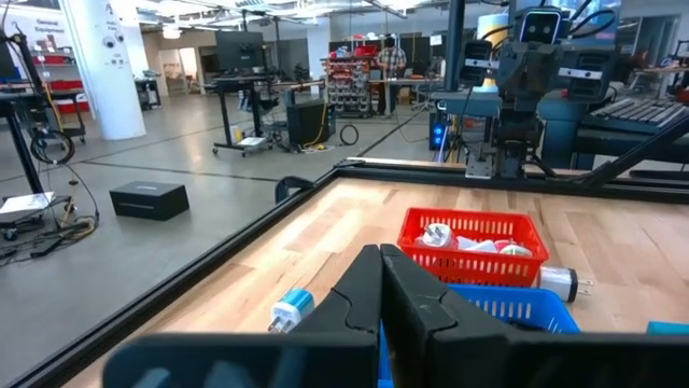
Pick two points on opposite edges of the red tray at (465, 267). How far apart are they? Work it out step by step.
Actual span ≈ 15.1 cm
Edge pixels: (397, 243), (547, 252)
Apparent span = √((547 - 397)² + (252 - 243)²) = 150 px
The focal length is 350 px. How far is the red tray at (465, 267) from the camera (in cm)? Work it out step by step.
Depth = focal length · actual span / apparent span = 350 · 15.1 / 150 = 35.2 cm
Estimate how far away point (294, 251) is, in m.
0.489
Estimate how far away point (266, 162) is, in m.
4.041
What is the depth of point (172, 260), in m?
2.115
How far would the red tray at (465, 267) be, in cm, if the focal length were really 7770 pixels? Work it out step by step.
Depth = focal length · actual span / apparent span = 7770 · 15.1 / 150 = 782.2 cm
